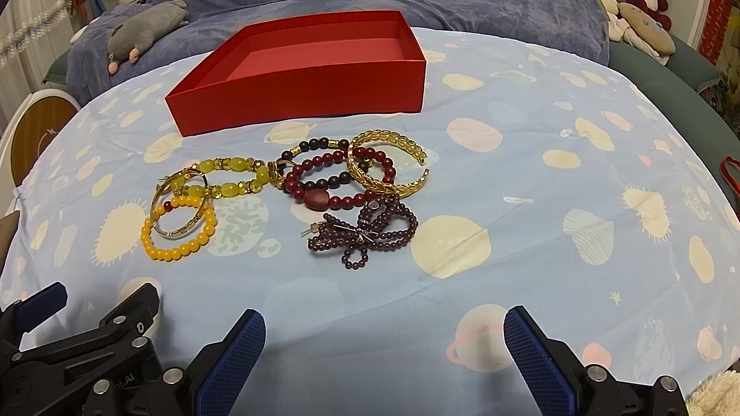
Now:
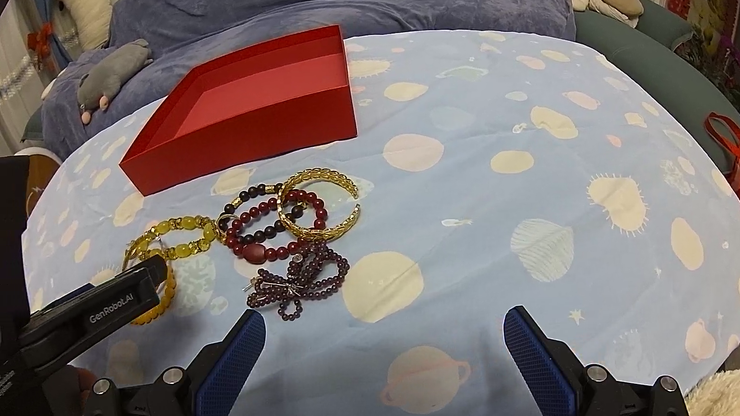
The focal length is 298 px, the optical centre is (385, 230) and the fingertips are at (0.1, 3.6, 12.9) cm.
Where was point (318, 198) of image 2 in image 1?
[387, 157]
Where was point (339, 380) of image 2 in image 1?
[406, 332]
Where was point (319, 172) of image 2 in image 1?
[387, 135]
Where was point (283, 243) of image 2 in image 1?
[349, 194]
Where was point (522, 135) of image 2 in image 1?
[569, 139]
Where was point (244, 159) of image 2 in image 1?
[301, 114]
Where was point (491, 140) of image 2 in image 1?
[542, 138]
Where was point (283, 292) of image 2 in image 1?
[352, 238]
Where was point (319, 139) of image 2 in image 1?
[383, 107]
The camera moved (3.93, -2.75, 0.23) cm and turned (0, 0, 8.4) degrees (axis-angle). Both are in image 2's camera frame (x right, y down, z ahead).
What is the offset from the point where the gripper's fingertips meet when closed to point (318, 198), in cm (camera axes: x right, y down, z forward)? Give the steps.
Same point in image 1: (387, 157)
Lens distortion: small
Corrected for the turn = (387, 157) rotated by (0, 0, -8.4) degrees = (376, 157)
Parallax in x = 376 − 318 = 58 px
Pixels from centre = 376 − 385 = -9 px
Depth = (focal length × move right − pixels from centre × move ahead) / parallax = (298 × 3.93 − (-9) × 0.23) / 58 = (1171.14 − (-2.07)) / 58 = 1173.21 / 58 = 20.2 cm
Right of the camera ≈ -4.7 cm
Down from the camera ≈ -2.2 cm
Offset = (right, down, depth) − fingertips = (-4.7, -2.2, 20.2) − (0.1, 3.6, 12.9) = (-4.8, -5.8, 7.3) cm
Between the fingers? no
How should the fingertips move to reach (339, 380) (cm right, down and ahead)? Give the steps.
Same point in image 1: (406, 332)
Lens distortion: large, but it has little effect on this depth
Corrected for the turn = (406, 332) rotated by (0, 0, -8.4) degrees = (421, 328)
Parallax in x = 421 − 339 = 82 px
Pixels from centre = 421 − 385 = 36 px
Depth = (focal length × move right − pixels from centre × move ahead) / parallax = (298 × 3.93 − 36 × 0.23) / 82 = (1171.14 − 8.28) / 82 = 1162.86 / 82 = 14.2 cm
Right of the camera ≈ -2.4 cm
Down from the camera ≈ 8.0 cm
Offset = (right, down, depth) − fingertips = (-2.4, 8.0, 14.2) − (0.1, 3.6, 12.9) = (-2.5, 4.4, 1.3) cm
Between the fingers? no
